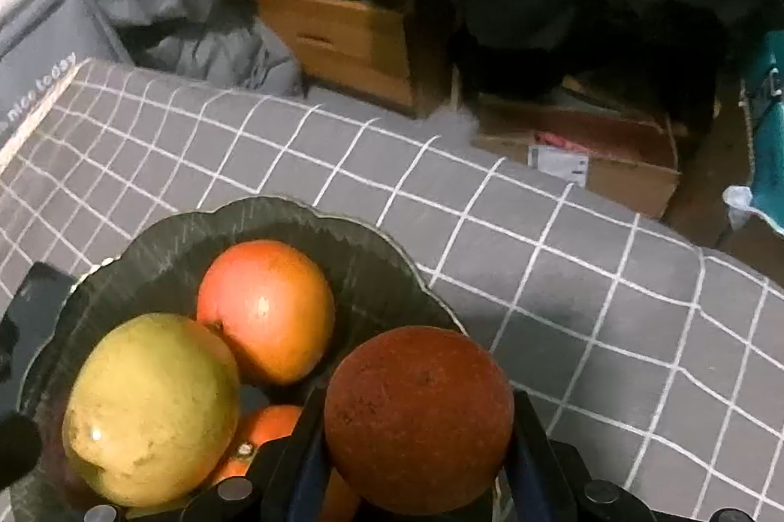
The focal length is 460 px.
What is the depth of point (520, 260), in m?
0.22
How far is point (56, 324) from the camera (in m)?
0.20
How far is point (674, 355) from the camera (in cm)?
18.1
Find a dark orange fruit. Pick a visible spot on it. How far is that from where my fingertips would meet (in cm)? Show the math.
Where the fingertips would meet: pixel (422, 416), depth ≈ 12.9 cm
Dark orange fruit: pixel (420, 418), depth ≈ 8.9 cm
Ahead = object depth - fingertip depth = 8.9 - 12.9 = -4.0 cm
Right of the fingertips ≈ -0.1 cm
Down from the fingertips ≈ -1.1 cm
Straight-line distance = √(ahead² + right² + down²) = √((-4.0)² + (-0.1)² + (-1.1)²) = 4.1 cm
